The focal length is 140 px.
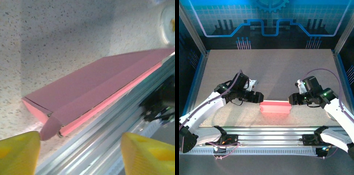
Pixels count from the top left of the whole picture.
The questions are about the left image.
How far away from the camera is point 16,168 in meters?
0.060

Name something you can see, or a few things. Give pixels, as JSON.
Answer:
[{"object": "box", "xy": [99, 78]}]

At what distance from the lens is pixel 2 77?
0.214m

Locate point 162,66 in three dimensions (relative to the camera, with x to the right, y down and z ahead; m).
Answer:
(0.251, -0.071, 0.488)

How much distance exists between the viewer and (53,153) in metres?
0.272

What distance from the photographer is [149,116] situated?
431 millimetres

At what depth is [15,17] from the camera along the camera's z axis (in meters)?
0.222

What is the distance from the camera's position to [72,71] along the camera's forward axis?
0.286 m

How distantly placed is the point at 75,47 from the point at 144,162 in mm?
258

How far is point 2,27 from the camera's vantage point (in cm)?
21.2

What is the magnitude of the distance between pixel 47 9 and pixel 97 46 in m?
0.127

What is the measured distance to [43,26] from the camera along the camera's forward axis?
0.248 metres

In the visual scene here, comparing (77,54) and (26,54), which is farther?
(77,54)

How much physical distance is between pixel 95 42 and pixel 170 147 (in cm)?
28.0

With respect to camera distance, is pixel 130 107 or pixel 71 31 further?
pixel 130 107

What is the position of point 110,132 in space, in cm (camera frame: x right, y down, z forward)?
(5.7, 11.1, 35.7)

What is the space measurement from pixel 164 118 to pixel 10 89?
455 mm
